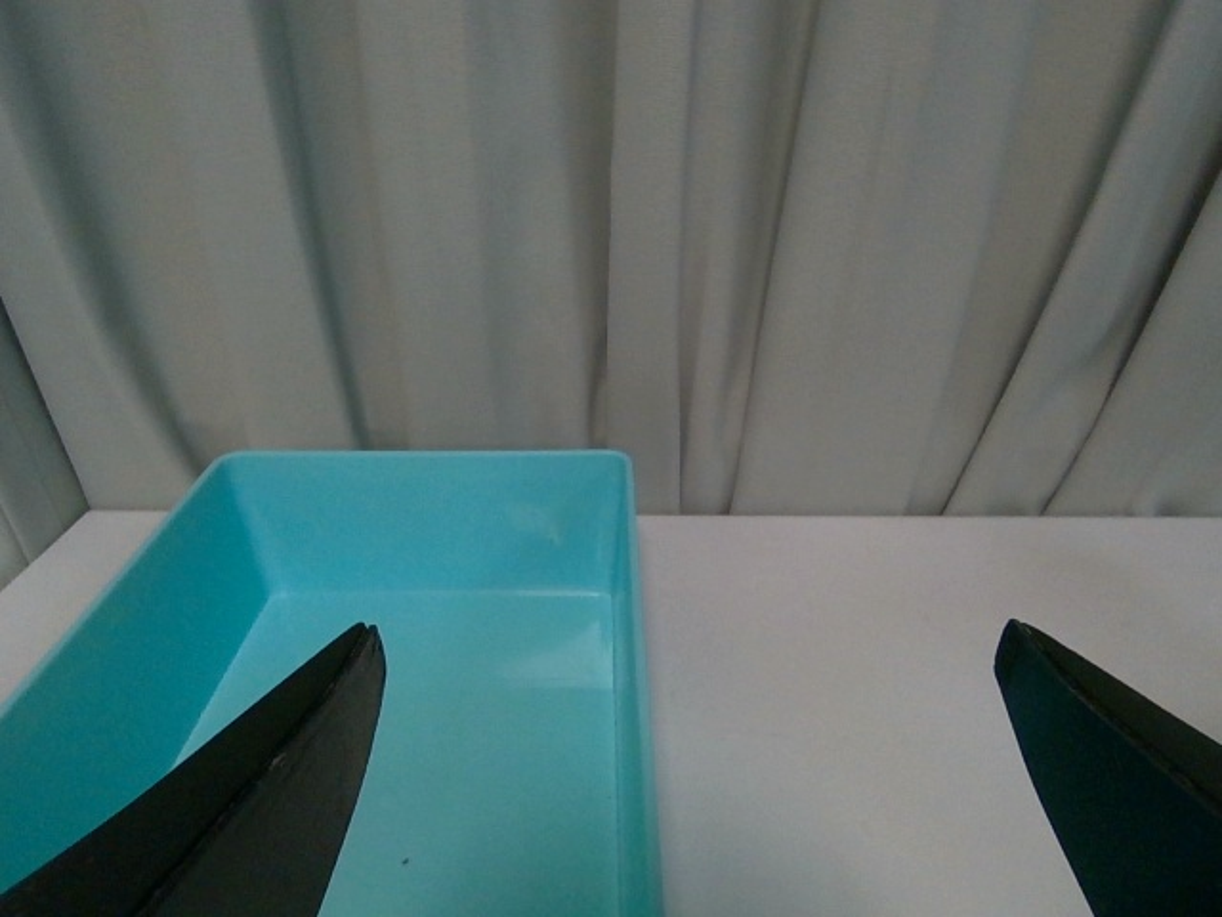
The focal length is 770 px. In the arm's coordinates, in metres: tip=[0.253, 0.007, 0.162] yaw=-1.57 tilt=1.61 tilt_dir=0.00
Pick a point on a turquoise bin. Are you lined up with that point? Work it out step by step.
Turquoise bin: pixel (489, 562)
Spot straight below the gripper: below the image
Gap right in the image ~ -0.077 m
Gap up in the image ~ 0.316 m
Image right, in the arm's axes = (cos(yaw), sin(yaw)) = (cos(-1.57), sin(-1.57)) = (0.001, -1.000)
Image up, in the arm's axes = (-sin(yaw), cos(yaw)) = (1.000, 0.001)
Move = gap right * image right + gap up * image up = -0.077 * (0.001, -1.000) + 0.316 * (1.000, 0.001) = (0.316, 0.077) m
Target = tip + move = (0.253, 0.007) + (0.316, 0.077) = (0.569, 0.084) m
Length of the move = sqrt(0.316**2 + 0.077**2) = 0.325 m
Lined up (within 0.02 m)? 0.325 >= 0.02, so no
